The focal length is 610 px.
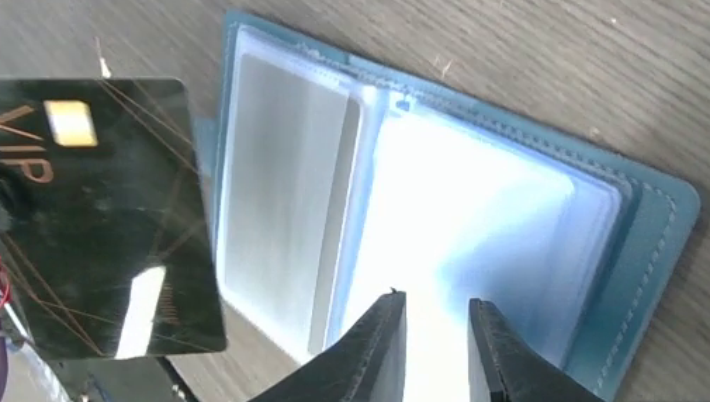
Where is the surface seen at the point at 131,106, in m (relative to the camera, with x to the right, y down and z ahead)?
(-0.052, -0.022, 0.155)

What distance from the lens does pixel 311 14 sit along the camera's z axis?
0.622 feet

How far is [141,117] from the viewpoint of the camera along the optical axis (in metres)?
0.155

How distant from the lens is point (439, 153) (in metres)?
0.153

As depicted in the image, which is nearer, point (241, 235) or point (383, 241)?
point (383, 241)

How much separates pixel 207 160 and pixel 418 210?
0.353ft

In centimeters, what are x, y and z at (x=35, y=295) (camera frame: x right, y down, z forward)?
(-8.3, 2.5, 17.1)

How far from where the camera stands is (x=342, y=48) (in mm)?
183

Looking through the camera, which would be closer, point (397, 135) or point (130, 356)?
point (397, 135)

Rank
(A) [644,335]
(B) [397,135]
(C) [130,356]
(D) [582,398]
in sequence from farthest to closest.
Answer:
(C) [130,356] > (B) [397,135] > (A) [644,335] > (D) [582,398]

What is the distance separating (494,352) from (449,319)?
65 mm

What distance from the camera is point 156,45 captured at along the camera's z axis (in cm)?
25.3

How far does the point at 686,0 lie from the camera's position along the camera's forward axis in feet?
0.374

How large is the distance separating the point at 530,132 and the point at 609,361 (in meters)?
0.057

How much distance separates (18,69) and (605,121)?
1.071 ft

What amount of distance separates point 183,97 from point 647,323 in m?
0.120

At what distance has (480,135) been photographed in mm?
145

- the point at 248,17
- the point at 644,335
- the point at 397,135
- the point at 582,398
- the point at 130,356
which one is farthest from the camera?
the point at 248,17

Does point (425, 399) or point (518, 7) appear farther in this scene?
point (425, 399)

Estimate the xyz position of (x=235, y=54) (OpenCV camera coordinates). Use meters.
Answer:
(-0.037, -0.047, 0.205)

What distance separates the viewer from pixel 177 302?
0.177 meters

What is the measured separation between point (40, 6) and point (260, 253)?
19.7 cm

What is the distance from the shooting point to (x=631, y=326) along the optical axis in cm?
12.9
